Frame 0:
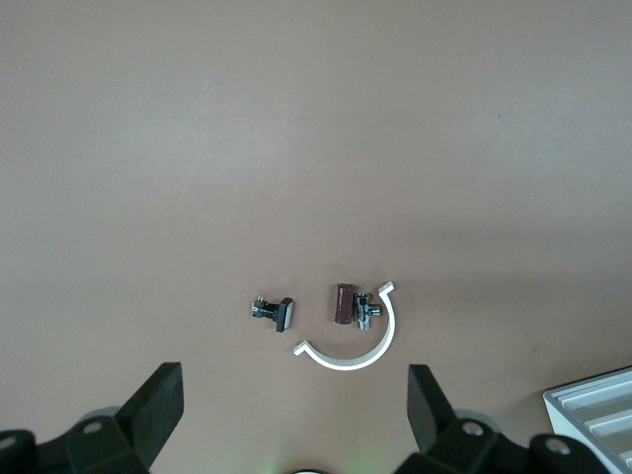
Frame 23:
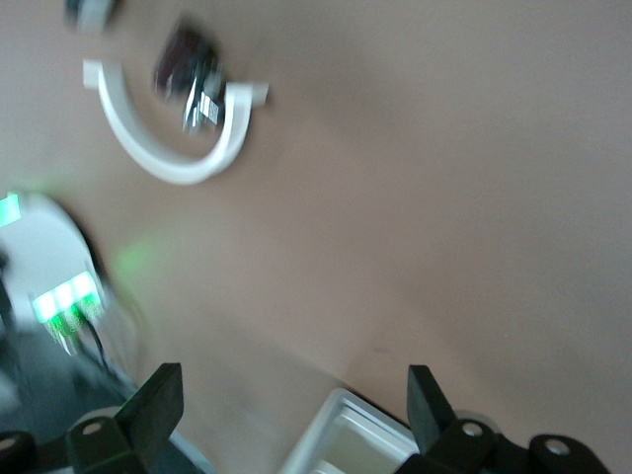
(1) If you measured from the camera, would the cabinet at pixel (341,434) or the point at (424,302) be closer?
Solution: the point at (424,302)
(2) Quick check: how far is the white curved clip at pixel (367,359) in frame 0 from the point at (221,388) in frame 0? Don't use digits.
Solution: twenty-six centimetres
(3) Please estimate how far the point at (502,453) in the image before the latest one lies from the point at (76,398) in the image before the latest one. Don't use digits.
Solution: seventy-nine centimetres
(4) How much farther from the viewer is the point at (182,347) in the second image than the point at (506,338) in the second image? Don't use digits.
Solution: twenty-three centimetres
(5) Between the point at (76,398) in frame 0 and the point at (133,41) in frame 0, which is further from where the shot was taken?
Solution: the point at (76,398) in frame 0
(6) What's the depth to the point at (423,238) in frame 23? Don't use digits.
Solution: thirty-one centimetres
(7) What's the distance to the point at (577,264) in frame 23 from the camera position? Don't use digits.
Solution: twenty-seven centimetres
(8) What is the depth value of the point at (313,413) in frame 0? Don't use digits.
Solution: sixty-seven centimetres
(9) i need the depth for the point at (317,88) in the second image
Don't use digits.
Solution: twenty-nine centimetres
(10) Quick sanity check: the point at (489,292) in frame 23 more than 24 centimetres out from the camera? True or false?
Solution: true
